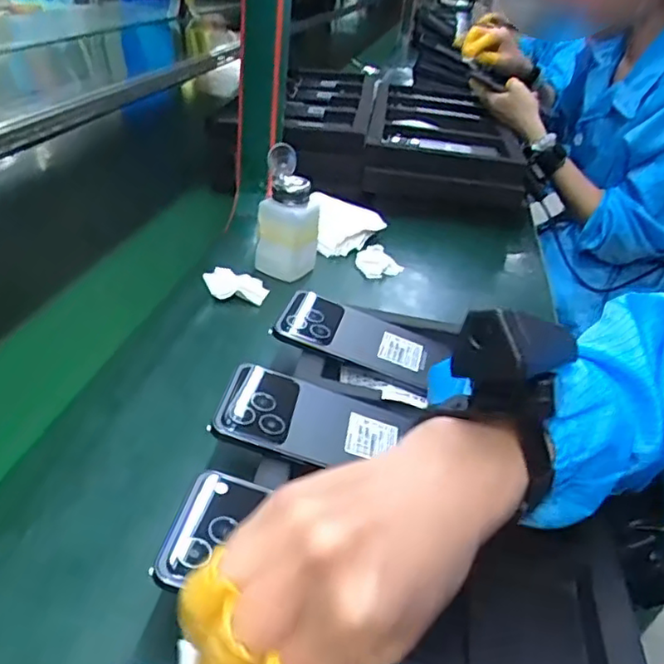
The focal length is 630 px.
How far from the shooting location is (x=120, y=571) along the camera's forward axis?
0.349 metres

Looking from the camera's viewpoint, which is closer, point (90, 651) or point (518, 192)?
point (90, 651)

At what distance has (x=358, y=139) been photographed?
32.41 inches

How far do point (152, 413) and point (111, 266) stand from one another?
247 millimetres

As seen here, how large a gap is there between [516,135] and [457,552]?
0.839 m

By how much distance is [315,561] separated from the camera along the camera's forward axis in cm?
20.9

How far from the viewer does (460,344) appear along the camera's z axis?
10.41 inches

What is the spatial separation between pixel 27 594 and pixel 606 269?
90.9 centimetres

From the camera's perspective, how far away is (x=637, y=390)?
324 millimetres

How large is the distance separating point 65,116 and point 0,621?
94.3 centimetres

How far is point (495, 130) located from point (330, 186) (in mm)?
282

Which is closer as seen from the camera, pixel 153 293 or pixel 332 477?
pixel 332 477

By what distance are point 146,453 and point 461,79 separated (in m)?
0.846

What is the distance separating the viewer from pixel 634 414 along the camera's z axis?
1.051ft

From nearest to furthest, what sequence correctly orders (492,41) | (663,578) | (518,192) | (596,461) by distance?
(596,461), (663,578), (518,192), (492,41)

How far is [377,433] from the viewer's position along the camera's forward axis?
0.434 m

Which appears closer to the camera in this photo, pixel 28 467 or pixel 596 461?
pixel 596 461

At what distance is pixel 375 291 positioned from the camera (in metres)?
0.672

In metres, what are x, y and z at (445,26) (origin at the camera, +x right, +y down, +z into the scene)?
(0.410, -1.107, 2.267)

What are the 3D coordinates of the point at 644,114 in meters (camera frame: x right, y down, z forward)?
(0.421, -0.293, 0.844)

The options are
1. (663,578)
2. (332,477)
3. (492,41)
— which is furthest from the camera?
(492,41)

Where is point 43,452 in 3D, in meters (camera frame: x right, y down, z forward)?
(-0.199, 0.083, 0.432)

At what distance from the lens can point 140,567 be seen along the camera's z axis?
0.350m
